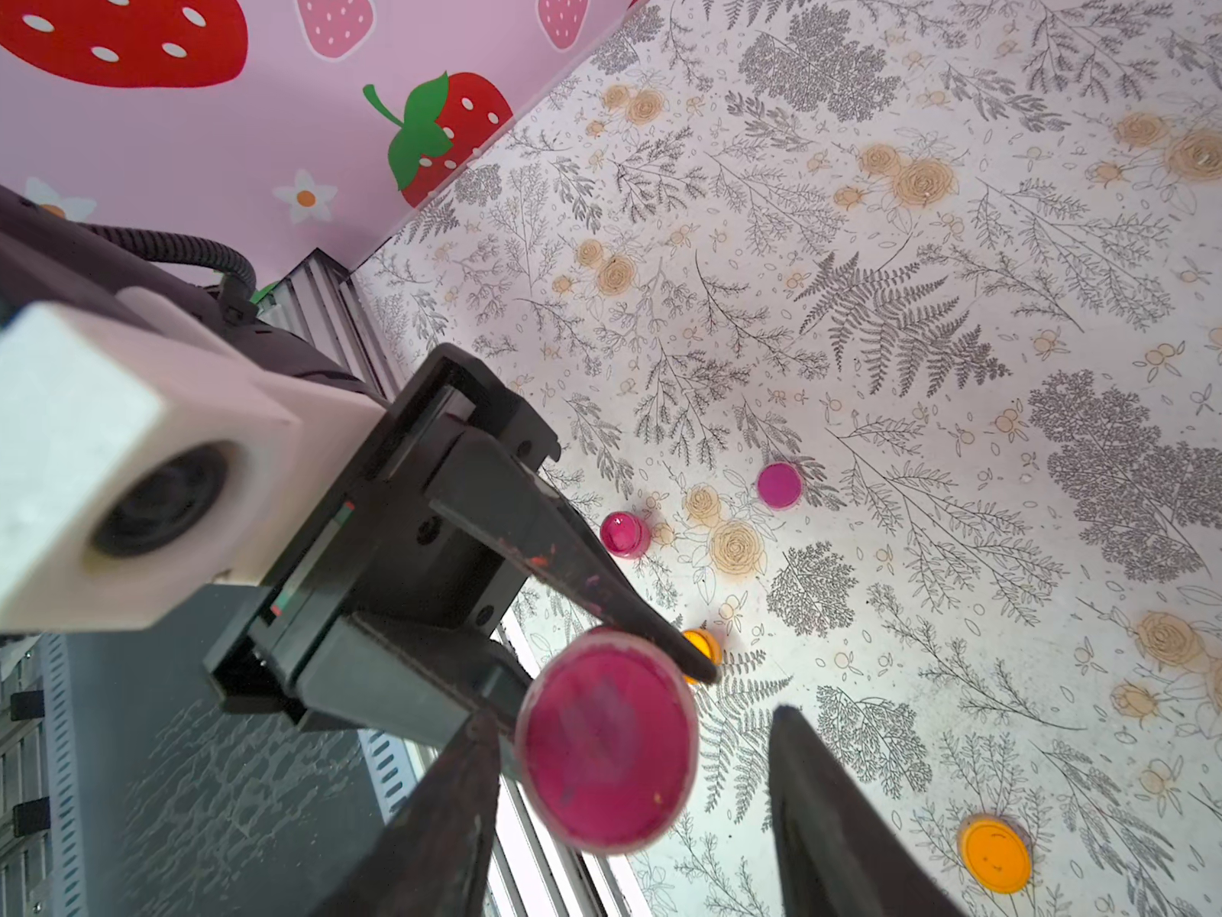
Input: Treating the picture as a map oriented with north at the top, which is further south: the paint jar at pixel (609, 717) or the pink cap at pixel (783, 482)?
1. the paint jar
2. the pink cap
Output: 1
Input: Trimming the picture strip by strip from its bottom, does the paint jar survive longer than the pink cap at pixel (783, 482)?
1. yes
2. no
Output: 2
Input: Someone says the pink cap at pixel (783, 482) is farther from the camera than the paint jar. Are they right?
1. no
2. yes
Output: 2
Input: Judging sizes from this photo as if everything were the same distance away, would you underestimate or overestimate the size of the pink cap at pixel (783, 482) relative to the paint jar?
1. underestimate
2. overestimate
Output: 1
